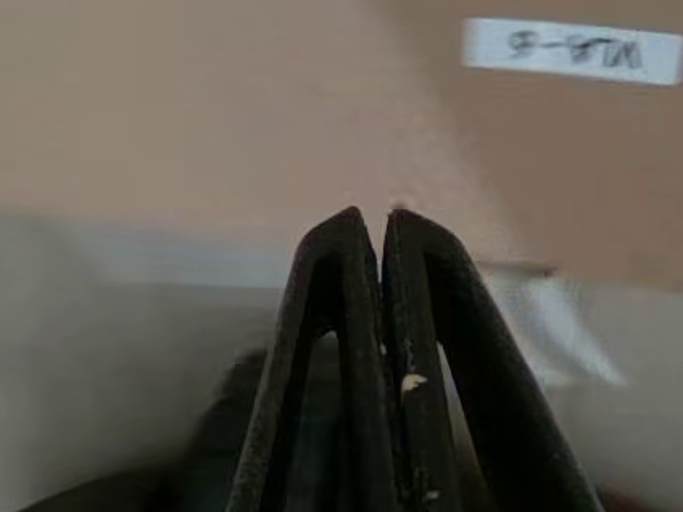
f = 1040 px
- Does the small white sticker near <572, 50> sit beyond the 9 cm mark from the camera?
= yes
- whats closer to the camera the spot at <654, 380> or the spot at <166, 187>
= spot at <166, 187>
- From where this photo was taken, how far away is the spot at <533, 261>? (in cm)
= 24.8
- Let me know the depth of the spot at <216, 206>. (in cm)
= 25.7
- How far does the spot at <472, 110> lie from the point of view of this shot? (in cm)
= 22.7
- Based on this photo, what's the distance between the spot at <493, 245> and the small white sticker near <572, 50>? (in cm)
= 5.2
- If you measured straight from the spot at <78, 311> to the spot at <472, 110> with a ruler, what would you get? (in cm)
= 36.3
